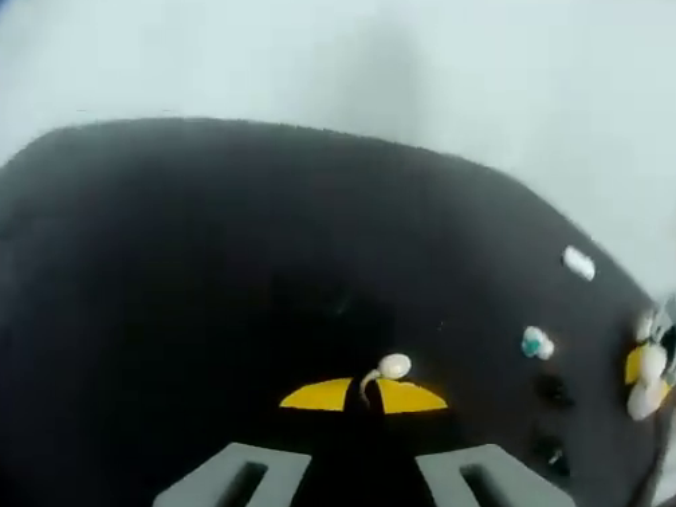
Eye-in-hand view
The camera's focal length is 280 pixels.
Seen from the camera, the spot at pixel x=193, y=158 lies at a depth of 25.5 cm.
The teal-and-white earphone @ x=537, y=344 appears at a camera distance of 14.9 cm.
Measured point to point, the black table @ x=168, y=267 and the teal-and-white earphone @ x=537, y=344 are 23.5 cm apart.
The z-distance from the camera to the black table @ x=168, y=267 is 14.1 cm.
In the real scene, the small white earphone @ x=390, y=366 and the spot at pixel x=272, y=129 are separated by 38.9 cm, point to point.
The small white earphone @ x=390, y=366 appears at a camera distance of 11.3 cm.
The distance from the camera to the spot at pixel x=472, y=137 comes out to 61.4 cm.
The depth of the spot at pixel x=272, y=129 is 39.7 cm.
